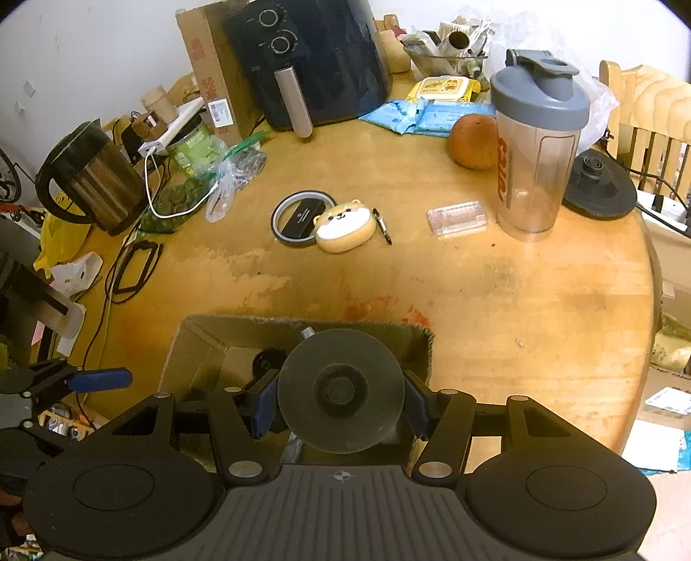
(1) If two balls were rolled at equal speed straight from the camera, one to the disc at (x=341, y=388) and one to the kettle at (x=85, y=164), which object would be hit later, the disc or the kettle? Answer in JSON.
Solution: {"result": "the kettle"}
(2) If x increases rightward in the image, is the image x of the kettle minus the image x of the disc negative or positive? Answer in JSON.
Solution: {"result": "negative"}
(3) Is less or more of the round lid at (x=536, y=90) found on the photo's left half than on its right half? Answer in JSON.
Solution: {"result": "less"}
(4) Is pulling the shaker bottle at (x=543, y=110) to the right in the photo a way to move it away from the kettle? Answer in JSON.
Solution: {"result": "yes"}
(5) After exchanging the positions of the kettle and the shaker bottle at (x=543, y=110), would the camera see the shaker bottle at (x=543, y=110) as the nearer of the two? Answer in JSON.
Solution: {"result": "no"}
(6) After mirroring the image left-to-right, is the round lid on the left or right side? Answer in JSON.
Solution: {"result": "left"}
